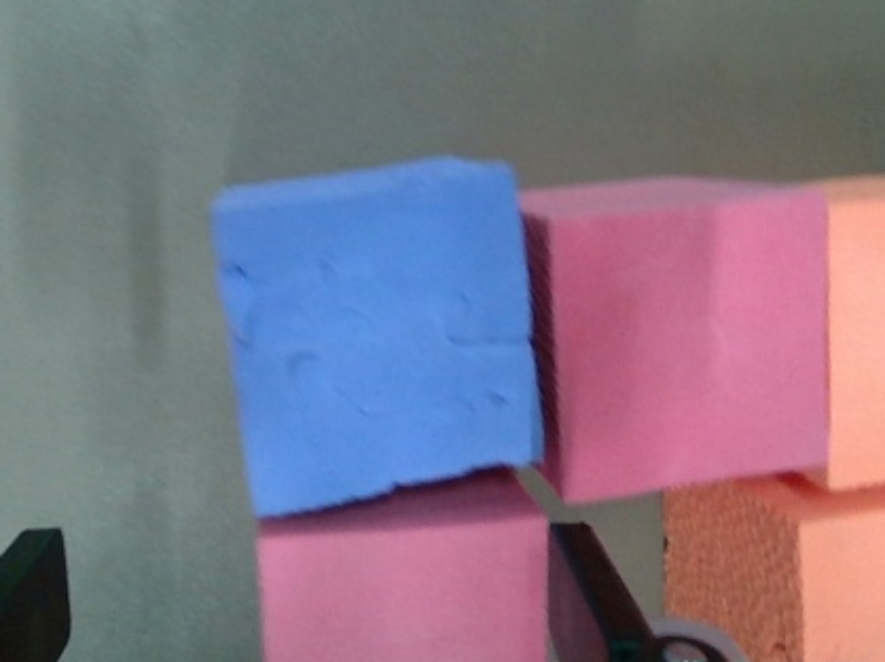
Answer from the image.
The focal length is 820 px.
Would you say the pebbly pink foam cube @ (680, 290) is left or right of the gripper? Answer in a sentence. In the photo, the pebbly pink foam cube @ (680, 290) is found to the right of the gripper.
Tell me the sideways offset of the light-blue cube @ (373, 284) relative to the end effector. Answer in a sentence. Taken left-right from the claw, the light-blue cube @ (373, 284) is located 13 mm to the right.
